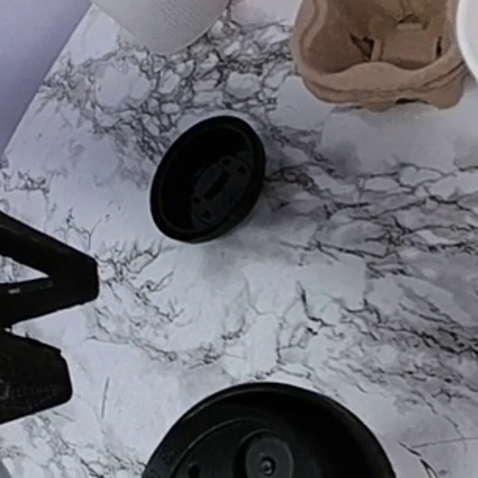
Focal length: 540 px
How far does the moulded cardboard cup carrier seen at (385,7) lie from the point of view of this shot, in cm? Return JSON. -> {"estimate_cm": 29.2}
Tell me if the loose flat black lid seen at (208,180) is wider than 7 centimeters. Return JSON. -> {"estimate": true}
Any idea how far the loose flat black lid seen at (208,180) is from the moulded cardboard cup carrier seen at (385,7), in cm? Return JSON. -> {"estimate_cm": 16.4}
